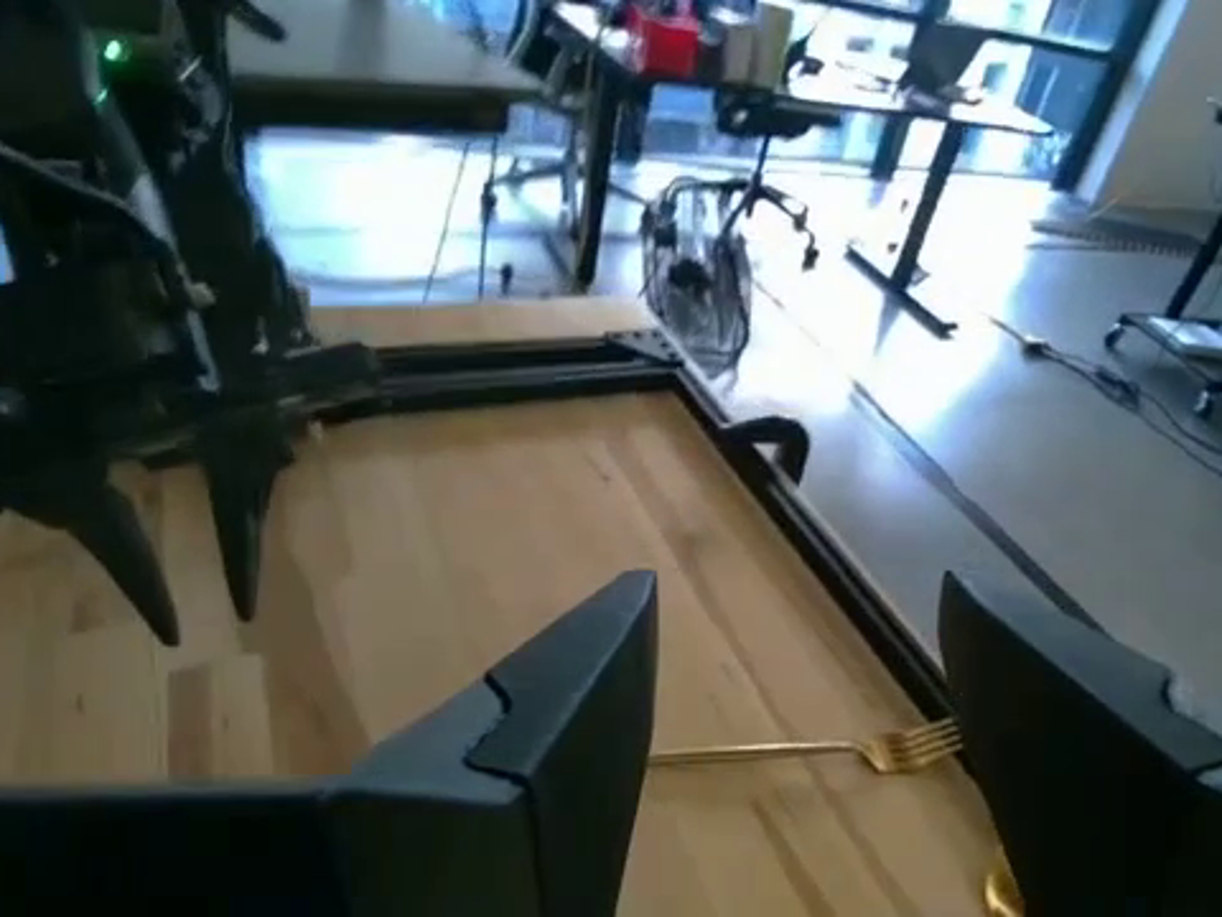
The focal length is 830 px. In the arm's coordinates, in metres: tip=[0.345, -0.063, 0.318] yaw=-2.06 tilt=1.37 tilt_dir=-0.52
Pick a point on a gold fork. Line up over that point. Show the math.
Gold fork: at (907, 750)
Spot straight below the gripper: below the picture
Error right in the picture ≈ 0.152 m
Error up in the picture ≈ 0.250 m
Picture right, in the arm's axes = (cos(yaw), sin(yaw)) = (cos(-2.06), sin(-2.06)) = (-0.470, -0.883)
Picture up, in the arm's axes = (-sin(yaw), cos(yaw)) = (0.883, -0.470)
Move = error right × picture right + error up × picture up = 0.152 × (-0.470, -0.883) + 0.250 × (0.883, -0.470) = (0.149, -0.252) m
New position = tip + move = (0.345, -0.063) + (0.149, -0.252) = (0.494, -0.315) m
Distance to move = √(0.149² + (-0.252)²) = 0.293 m
Lined up to begin with (within 0.02 m)? 0.293 ≥ 0.02, so no
